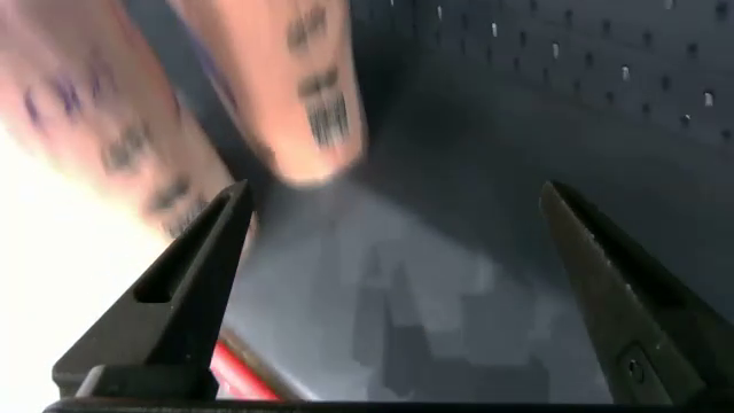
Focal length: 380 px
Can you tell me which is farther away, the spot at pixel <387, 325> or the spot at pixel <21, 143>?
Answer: The spot at pixel <387, 325>
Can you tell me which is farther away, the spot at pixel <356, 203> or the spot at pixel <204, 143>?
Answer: The spot at pixel <356, 203>
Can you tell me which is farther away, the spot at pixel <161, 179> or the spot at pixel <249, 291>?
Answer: The spot at pixel <249, 291>
